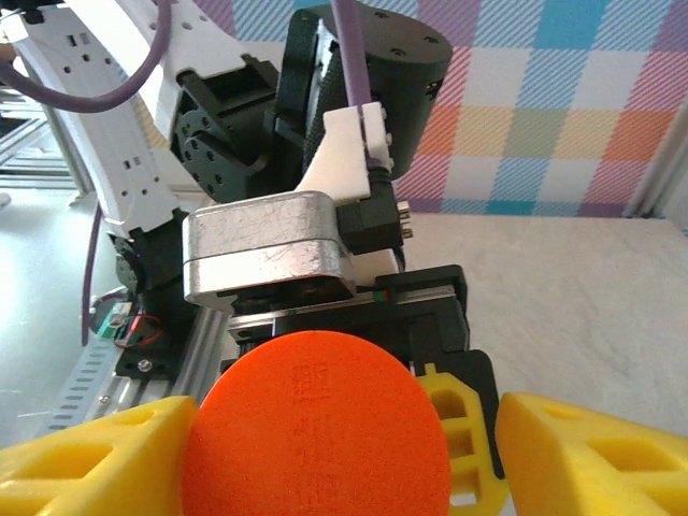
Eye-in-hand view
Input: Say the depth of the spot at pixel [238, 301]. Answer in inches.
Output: 4.5
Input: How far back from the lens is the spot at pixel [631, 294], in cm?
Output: 57.8
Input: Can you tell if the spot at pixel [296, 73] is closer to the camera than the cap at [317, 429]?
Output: no
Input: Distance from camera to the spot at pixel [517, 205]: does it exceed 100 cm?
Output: no
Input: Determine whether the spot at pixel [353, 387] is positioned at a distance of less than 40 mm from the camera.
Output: no
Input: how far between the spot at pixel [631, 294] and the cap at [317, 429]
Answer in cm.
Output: 64.4
